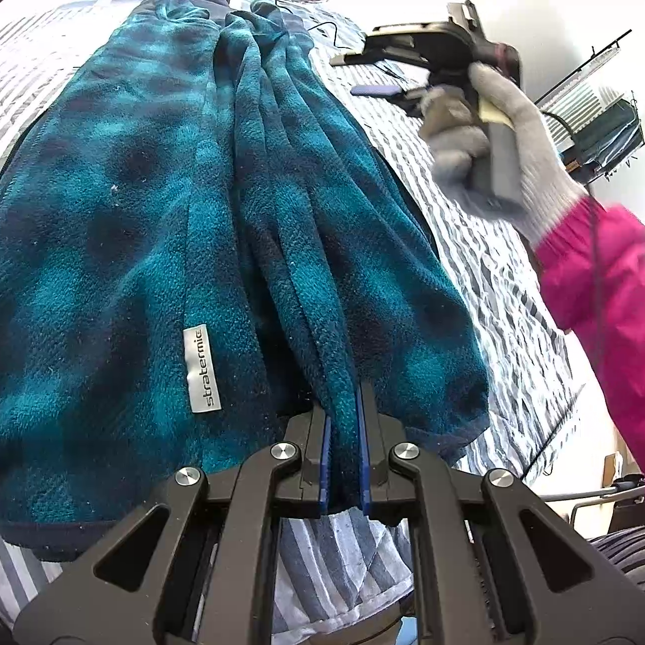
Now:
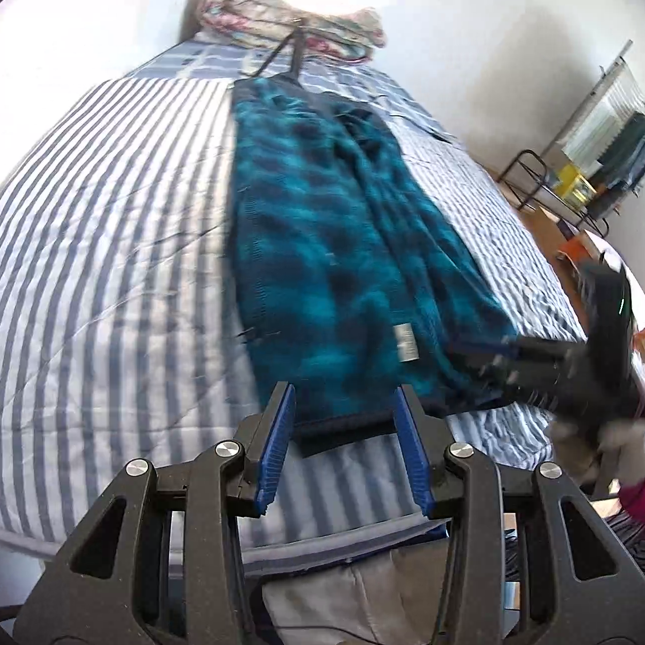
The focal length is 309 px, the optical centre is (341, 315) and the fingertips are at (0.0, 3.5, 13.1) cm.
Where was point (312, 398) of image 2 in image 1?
[8, 480]
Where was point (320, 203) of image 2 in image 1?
[150, 113]
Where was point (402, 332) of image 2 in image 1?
[193, 345]
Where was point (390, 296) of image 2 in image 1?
[193, 262]
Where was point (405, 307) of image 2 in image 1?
[217, 287]
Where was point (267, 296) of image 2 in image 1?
out of view
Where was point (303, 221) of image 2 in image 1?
[100, 139]
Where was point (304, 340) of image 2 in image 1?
[5, 362]
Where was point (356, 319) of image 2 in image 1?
[112, 314]
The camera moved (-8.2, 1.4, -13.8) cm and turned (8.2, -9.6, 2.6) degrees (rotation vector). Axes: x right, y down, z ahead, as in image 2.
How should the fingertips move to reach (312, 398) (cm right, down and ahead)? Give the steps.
Match in image 1: (8, 480)
Lens distortion: too large to triangulate
Depth by eye: about 19.2 cm
Right of the camera = (x - centre x) * depth / focal length = (312 - 341) * 19.2 / 309 = -1.8 cm
Down from the camera = (y - centre y) * depth / focal length = (398 - 315) * 19.2 / 309 = 5.2 cm
Offset = (right, down, depth) - fingertips = (-1.8, 5.2, 19.2) - (0.0, 3.5, 13.1) = (-1.8, 1.7, 6.1) cm
Would the fingertips close on that exact spot? no
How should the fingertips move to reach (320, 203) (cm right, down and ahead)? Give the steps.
Match in image 1: (150, 113)
Lens distortion: too large to triangulate
Depth by eye: about 31.0 cm
Right of the camera: about -2.3 cm
Down from the camera: about -11.8 cm
Offset = (right, down, depth) - fingertips = (-2.3, -11.8, 31.0) - (0.0, 3.5, 13.1) = (-2.3, -15.3, 17.9) cm
Would the fingertips close on that exact spot? no
